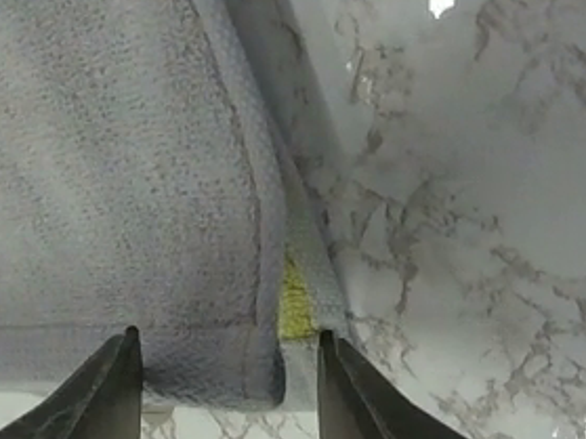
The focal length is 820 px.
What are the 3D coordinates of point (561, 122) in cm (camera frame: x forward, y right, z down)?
(12.3, 3.9, -1.4)

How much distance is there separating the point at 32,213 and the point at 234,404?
0.062 metres

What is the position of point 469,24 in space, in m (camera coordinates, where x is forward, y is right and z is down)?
(0.122, 0.026, -0.028)

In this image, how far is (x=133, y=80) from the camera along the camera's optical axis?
146mm

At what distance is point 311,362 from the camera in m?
0.168

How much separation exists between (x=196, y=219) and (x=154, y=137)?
0.017 metres

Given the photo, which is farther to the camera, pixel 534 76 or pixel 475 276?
pixel 475 276

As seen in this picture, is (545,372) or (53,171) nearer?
(545,372)

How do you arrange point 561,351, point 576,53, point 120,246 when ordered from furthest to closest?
1. point 120,246
2. point 561,351
3. point 576,53

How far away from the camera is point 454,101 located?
0.423 ft

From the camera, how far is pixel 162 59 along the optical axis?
141 millimetres

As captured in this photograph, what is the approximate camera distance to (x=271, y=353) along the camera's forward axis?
0.152 m

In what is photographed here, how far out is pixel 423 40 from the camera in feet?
0.416

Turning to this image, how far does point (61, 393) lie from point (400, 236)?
6.5 cm

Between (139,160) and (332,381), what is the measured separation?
5.7 cm

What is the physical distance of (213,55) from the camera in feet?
0.445

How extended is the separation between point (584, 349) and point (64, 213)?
10.5 cm

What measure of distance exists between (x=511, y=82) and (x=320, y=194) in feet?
0.133

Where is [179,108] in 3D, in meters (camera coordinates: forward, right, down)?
(0.143, -0.020, -0.019)

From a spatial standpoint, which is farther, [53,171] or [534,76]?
[53,171]

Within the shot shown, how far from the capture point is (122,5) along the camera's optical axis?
0.140 meters

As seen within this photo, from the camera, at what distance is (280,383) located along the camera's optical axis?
0.509ft

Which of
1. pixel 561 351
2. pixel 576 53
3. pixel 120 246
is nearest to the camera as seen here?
pixel 576 53
